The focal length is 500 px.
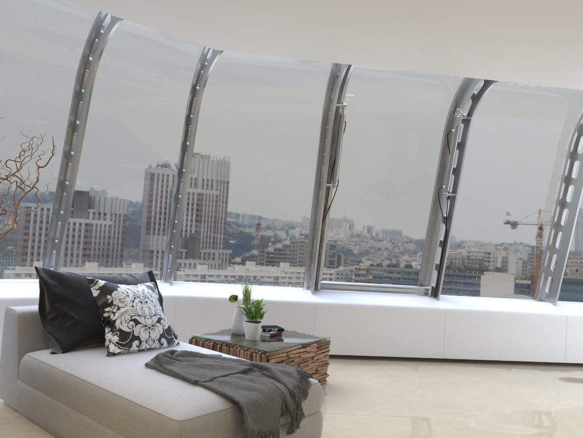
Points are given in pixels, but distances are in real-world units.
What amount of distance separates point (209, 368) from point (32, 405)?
1.24m

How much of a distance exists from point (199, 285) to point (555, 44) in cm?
420

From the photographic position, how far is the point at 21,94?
179 inches

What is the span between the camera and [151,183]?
5.53m

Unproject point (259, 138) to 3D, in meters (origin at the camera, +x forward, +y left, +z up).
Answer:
(5.71, 0.36, 0.90)

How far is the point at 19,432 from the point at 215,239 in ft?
10.2

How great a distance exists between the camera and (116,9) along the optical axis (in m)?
3.70

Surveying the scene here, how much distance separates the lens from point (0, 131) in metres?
4.52

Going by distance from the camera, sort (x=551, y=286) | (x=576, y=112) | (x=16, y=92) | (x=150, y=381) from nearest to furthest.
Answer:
(x=150, y=381), (x=16, y=92), (x=576, y=112), (x=551, y=286)

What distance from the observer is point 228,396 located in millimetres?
2644

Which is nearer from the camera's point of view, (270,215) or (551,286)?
(270,215)

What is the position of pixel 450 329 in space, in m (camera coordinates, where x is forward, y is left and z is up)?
(5.88, -1.85, -1.28)

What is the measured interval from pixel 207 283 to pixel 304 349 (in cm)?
208

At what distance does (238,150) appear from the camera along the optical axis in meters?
5.71

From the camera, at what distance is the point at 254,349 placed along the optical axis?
160 inches

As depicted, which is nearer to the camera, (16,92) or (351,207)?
(16,92)

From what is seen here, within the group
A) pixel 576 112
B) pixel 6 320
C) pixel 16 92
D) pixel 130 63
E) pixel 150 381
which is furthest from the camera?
pixel 576 112

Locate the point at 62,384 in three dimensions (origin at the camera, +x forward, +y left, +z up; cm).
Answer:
(304, 138, -100)

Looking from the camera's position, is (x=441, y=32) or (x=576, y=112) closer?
(x=441, y=32)

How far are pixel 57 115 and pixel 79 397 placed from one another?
2.90 metres

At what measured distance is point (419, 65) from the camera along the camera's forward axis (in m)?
4.45

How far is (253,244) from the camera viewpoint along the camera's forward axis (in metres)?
6.00

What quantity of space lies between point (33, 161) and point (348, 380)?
11.9 feet
